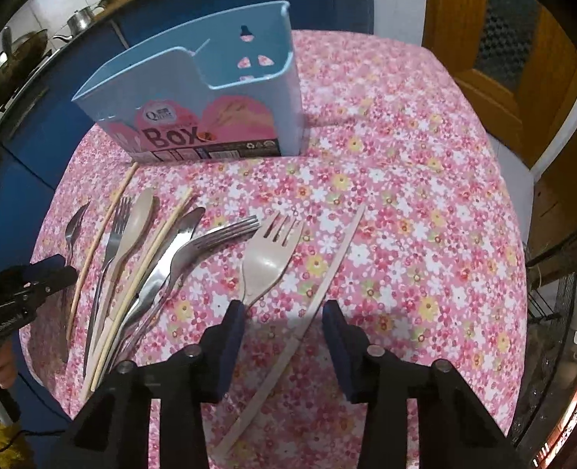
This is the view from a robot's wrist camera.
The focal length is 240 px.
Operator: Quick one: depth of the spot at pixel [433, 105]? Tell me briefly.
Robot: Close to 18.4 cm.
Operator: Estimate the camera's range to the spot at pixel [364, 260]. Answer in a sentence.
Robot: The depth is 13.1 cm.
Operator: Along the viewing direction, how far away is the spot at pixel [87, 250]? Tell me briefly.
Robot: Somewhere near 17.0 cm.
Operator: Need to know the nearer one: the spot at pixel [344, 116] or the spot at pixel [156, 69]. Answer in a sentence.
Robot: That's the spot at pixel [156, 69].
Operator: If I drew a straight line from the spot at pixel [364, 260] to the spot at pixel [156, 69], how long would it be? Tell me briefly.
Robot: About 17.0 cm.
